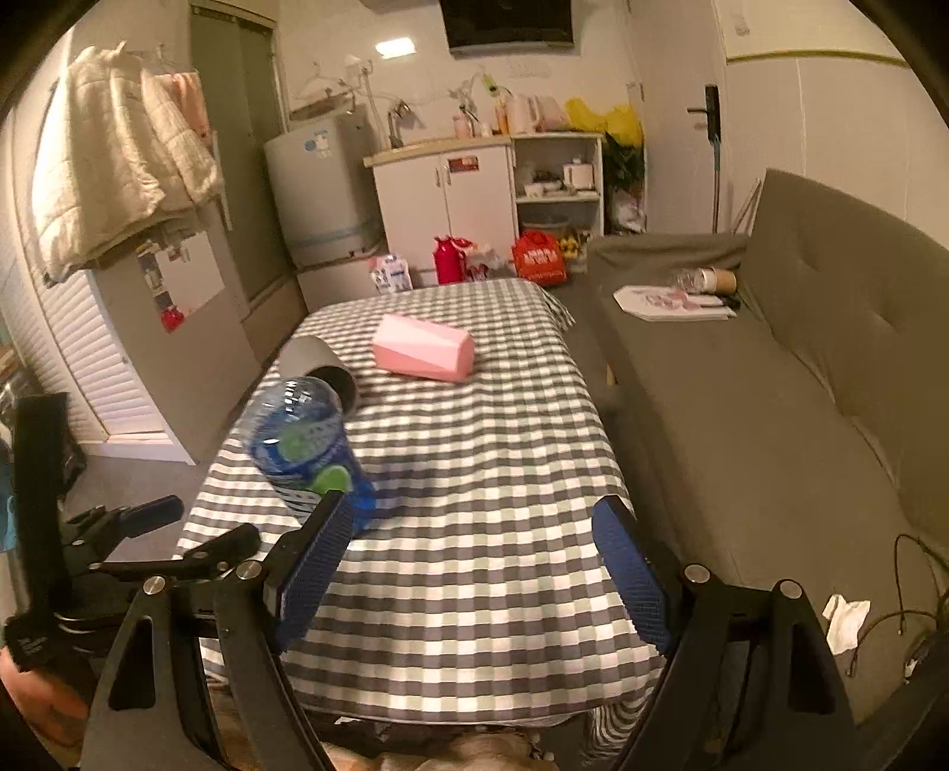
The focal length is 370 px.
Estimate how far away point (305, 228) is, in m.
1.679
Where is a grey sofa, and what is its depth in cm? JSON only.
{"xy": [771, 404], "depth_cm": 55.2}
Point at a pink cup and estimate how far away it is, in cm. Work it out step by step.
Position in the image: (424, 356)
Edges: (371, 340), (474, 356)
Size in the image = √((474 - 371)² + (356 - 340)²) = 104 px
True size ≈ 10.9 cm
Depth = focal length × true size / size in the image = 370 × 10.9 / 104 = 38.8 cm
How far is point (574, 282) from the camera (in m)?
1.825
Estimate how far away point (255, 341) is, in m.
1.531
